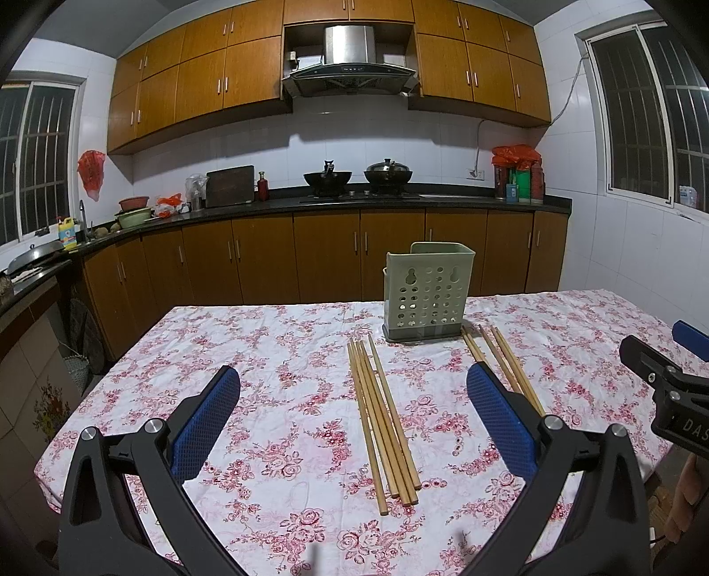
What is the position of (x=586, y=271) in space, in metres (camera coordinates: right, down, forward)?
(1.620, -0.113, 1.385)

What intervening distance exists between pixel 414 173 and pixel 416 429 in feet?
6.628

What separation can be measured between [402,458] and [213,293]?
1.716 metres

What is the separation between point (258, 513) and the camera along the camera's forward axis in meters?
0.163

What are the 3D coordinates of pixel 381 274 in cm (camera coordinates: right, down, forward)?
(16.5, -7.7, 163.3)

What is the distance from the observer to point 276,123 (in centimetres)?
177.4

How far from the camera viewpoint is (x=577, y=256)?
1475 mm

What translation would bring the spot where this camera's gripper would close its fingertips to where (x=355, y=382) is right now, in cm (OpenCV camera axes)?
(0.2, 8.6, 20.4)

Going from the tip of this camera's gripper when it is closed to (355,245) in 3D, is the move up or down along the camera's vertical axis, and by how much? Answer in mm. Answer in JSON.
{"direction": "up", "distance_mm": 279}

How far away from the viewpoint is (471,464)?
0.675 ft

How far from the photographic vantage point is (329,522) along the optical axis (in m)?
0.161

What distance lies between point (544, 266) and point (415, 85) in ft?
5.192

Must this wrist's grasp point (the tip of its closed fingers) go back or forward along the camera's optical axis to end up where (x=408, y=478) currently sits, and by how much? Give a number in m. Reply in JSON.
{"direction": "forward", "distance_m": 0.069}

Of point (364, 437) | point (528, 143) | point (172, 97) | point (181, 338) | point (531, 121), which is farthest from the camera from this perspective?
point (528, 143)

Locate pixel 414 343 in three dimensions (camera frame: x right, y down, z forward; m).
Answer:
(0.096, 0.087, 0.418)

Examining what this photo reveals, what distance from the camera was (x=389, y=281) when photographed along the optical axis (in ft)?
1.281

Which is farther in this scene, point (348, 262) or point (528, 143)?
point (528, 143)

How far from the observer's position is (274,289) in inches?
64.63

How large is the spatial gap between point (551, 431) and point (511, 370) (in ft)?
1.062

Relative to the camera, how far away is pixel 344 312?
527 mm

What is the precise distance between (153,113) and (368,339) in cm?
225.2

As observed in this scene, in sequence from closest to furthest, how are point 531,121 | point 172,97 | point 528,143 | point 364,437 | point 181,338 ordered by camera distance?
point 364,437 < point 181,338 < point 172,97 < point 531,121 < point 528,143

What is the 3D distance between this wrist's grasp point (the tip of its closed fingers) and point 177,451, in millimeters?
90

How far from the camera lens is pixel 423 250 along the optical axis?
43.2cm

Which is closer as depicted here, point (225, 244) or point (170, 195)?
point (225, 244)

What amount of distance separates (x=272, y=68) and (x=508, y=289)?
220.1 centimetres

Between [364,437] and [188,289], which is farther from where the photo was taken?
[188,289]
